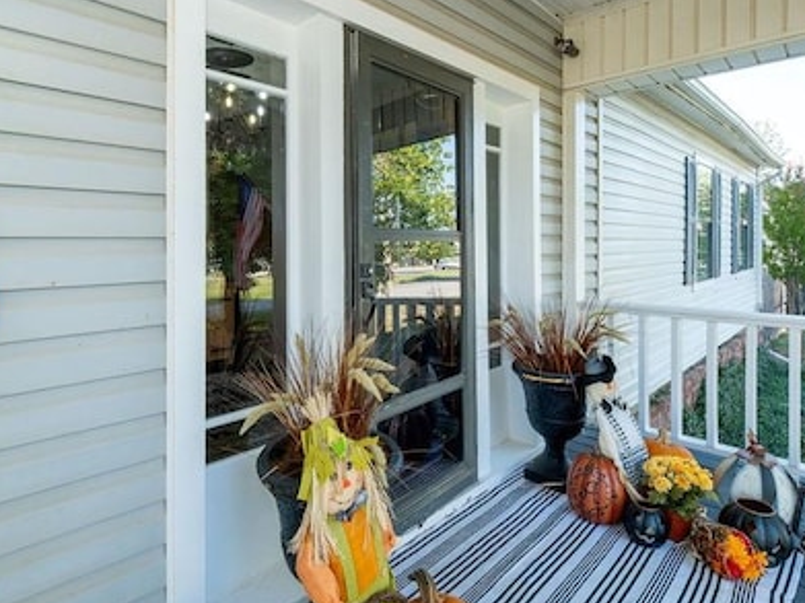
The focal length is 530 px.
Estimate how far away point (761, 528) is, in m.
2.047
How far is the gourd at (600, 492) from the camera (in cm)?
238.9
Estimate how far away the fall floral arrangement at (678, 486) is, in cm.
221.9
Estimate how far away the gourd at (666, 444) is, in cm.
247.9
